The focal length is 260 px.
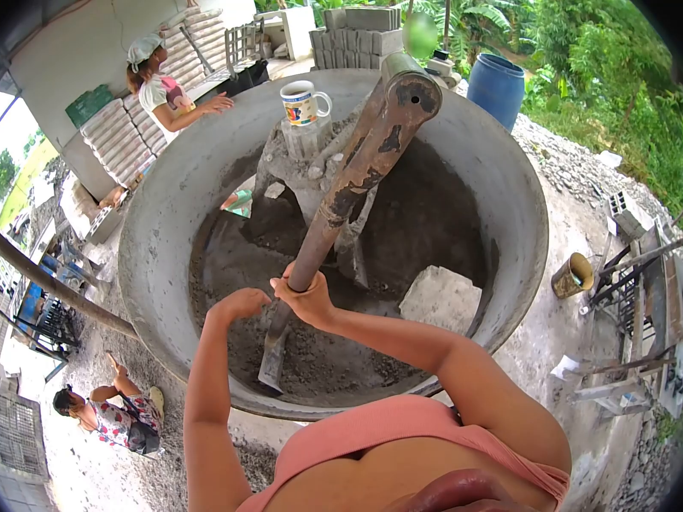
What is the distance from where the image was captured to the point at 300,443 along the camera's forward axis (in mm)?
270

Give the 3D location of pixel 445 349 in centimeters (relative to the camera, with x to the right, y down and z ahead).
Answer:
(16.5, 14.4, 37.1)

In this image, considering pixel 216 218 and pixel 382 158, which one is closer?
pixel 382 158

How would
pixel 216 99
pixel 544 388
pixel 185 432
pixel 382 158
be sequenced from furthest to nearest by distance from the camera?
1. pixel 544 388
2. pixel 216 99
3. pixel 185 432
4. pixel 382 158

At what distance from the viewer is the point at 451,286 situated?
1.494 meters

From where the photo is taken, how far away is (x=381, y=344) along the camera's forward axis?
407 millimetres

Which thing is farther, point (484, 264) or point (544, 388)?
point (544, 388)

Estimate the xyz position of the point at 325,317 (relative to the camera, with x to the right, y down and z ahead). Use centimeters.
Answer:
(-2.6, 9.9, 41.7)

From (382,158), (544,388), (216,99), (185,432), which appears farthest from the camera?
(544,388)

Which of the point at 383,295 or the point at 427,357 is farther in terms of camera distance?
the point at 383,295

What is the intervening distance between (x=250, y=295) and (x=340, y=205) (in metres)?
0.337

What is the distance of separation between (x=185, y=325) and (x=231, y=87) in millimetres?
1954

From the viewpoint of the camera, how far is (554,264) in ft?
4.957

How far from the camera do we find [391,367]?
32.53 inches

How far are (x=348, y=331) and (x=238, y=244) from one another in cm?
88.6

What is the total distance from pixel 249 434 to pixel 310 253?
1366 millimetres

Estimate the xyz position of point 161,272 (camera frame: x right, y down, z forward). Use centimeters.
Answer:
(-68.1, 5.1, 82.3)

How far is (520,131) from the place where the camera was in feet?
7.610

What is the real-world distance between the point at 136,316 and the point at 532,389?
190.5cm

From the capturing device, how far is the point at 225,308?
1.440ft

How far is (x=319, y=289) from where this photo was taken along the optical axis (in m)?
0.413

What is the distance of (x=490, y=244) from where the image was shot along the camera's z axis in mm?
942

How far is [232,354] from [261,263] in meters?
0.389
